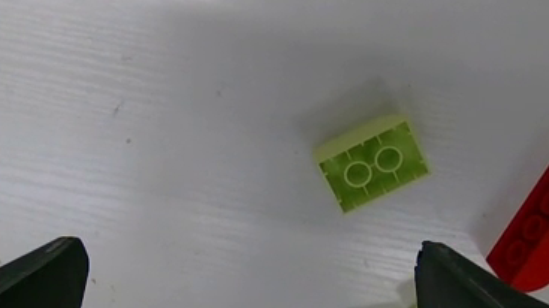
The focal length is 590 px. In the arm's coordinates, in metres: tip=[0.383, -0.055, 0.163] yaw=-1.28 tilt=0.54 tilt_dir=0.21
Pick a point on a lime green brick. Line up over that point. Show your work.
Lime green brick: at (373, 160)
Spot straight below the gripper: (239, 119)
Gap right in the image ≈ 0.063 m
Gap up in the image ≈ -0.015 m
Image right, in the arm's axes = (cos(yaw), sin(yaw)) = (cos(-1.28), sin(-1.28)) = (0.287, -0.958)
Image up, in the arm's axes = (-sin(yaw), cos(yaw)) = (0.958, 0.287)
Move = gap right × image right + gap up × image up = 0.063 × (0.287, -0.958) + (-0.015) × (0.958, 0.287) = (0.004, -0.065) m
Goal = tip + move = (0.383, -0.055) + (0.004, -0.065) = (0.387, -0.120) m
Distance to move = √(0.004² + (-0.065)²) = 0.065 m
Already lined up (within 0.02 m)? 0.065 ≥ 0.02, so no
